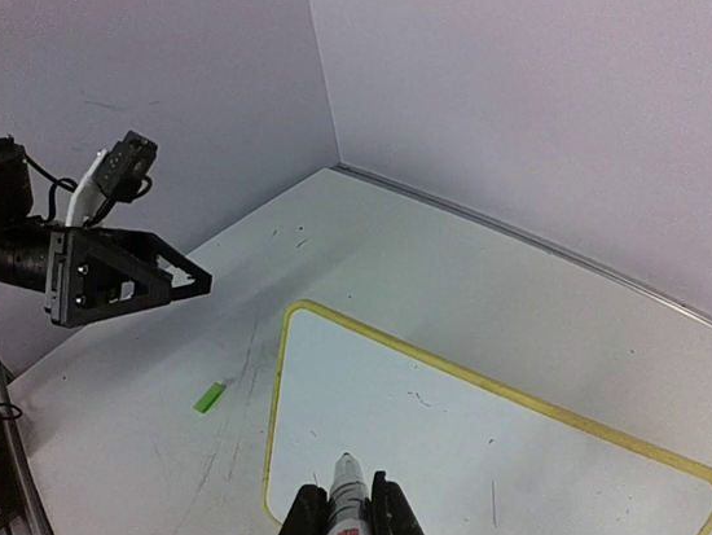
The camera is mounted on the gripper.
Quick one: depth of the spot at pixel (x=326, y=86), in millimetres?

813 millimetres

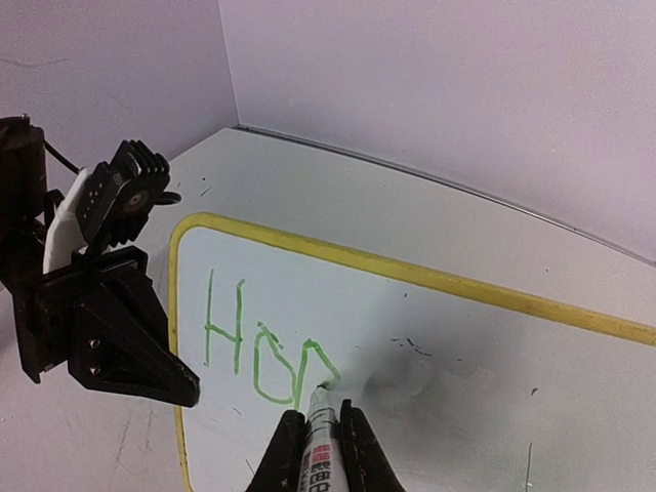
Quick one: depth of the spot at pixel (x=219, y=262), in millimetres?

144 millimetres

